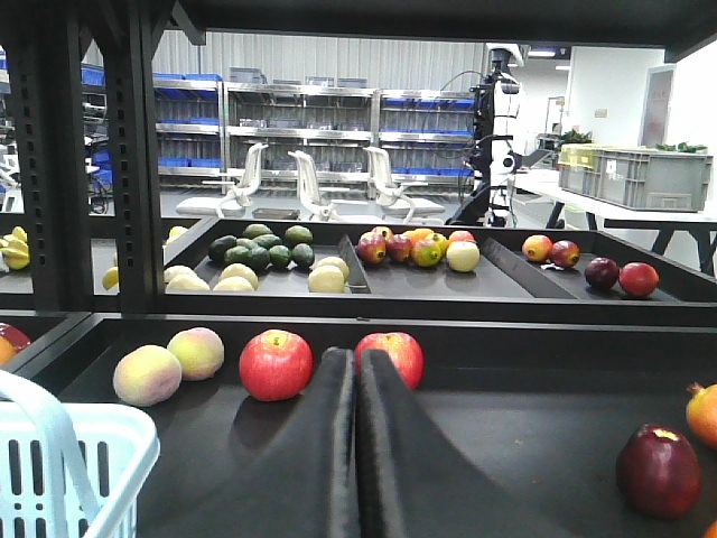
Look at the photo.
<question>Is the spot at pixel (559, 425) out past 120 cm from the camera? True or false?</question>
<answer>False</answer>
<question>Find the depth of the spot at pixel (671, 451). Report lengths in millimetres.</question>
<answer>Roughly 528 mm</answer>
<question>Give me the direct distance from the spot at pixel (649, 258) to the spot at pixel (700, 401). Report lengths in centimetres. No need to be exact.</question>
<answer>Roughly 77 cm</answer>
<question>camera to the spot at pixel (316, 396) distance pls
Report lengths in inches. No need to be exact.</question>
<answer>Roughly 4 in</answer>
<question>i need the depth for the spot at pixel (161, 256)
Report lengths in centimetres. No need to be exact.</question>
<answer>Roughly 92 cm</answer>
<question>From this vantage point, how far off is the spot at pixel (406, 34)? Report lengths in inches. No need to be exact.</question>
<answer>Roughly 47 in</answer>
